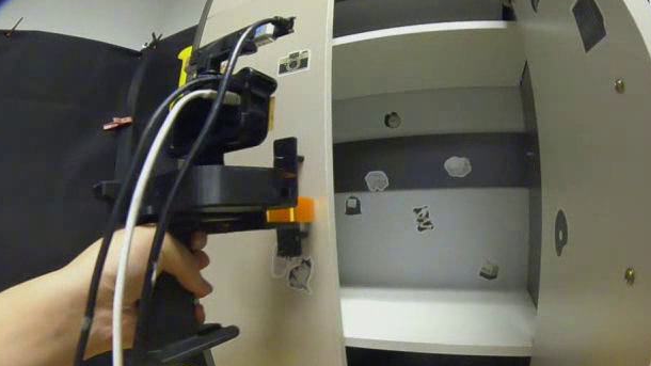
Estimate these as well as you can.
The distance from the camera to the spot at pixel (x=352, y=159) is 63.3 centimetres.
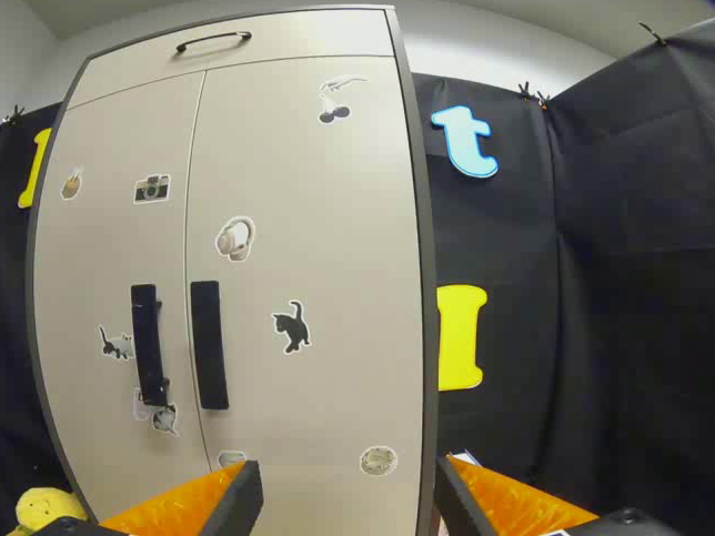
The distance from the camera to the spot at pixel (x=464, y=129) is 92.7 centimetres.
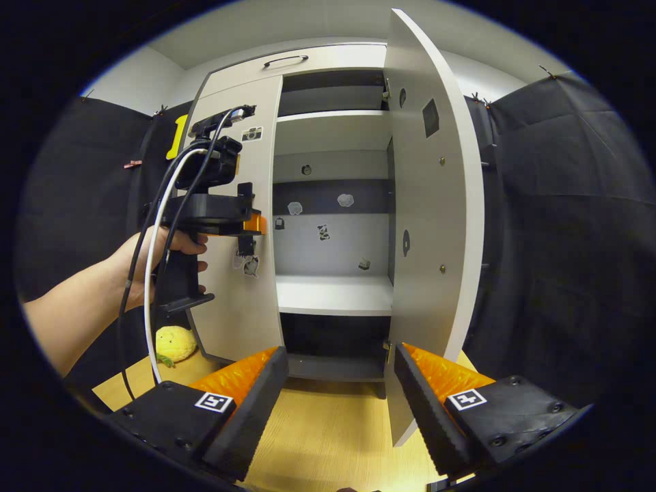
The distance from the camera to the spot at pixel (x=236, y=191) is 35.3 centimetres.
